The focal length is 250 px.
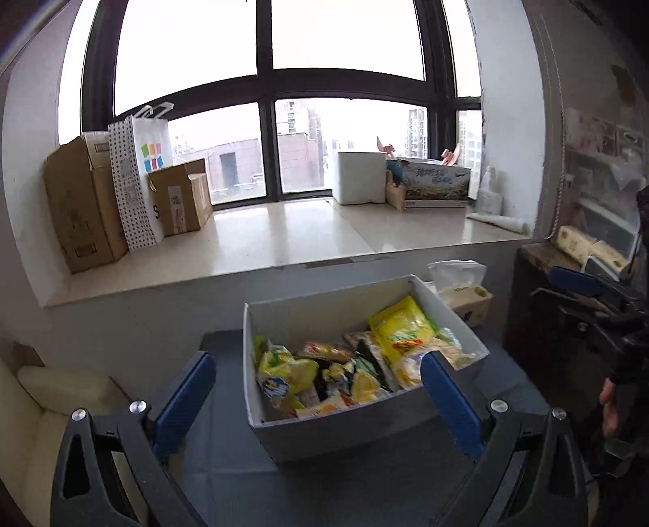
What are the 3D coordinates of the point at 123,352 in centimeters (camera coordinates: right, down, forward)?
(-50.1, 18.2, 47.1)

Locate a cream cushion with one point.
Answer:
(61, 389)

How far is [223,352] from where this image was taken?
1.454 ft

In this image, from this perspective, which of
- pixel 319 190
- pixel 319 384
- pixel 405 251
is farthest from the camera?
pixel 319 190

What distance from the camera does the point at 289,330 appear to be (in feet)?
1.333

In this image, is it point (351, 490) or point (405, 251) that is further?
point (405, 251)

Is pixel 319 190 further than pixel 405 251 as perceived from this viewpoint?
Yes

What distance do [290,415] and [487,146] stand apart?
3.197ft

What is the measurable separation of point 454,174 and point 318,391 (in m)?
0.817

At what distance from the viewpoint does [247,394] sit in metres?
0.228

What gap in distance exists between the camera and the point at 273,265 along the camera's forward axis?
456 millimetres

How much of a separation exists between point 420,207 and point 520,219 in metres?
0.350

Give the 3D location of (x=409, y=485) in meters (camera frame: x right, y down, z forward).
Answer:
(0.111, 0.256, 0.218)

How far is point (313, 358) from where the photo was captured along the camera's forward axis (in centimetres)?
35.4

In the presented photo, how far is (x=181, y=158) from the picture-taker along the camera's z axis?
30.33 inches

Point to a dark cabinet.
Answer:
(540, 324)

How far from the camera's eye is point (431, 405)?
0.269 metres

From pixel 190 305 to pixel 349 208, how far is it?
54.4 centimetres

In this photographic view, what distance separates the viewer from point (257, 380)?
297 millimetres
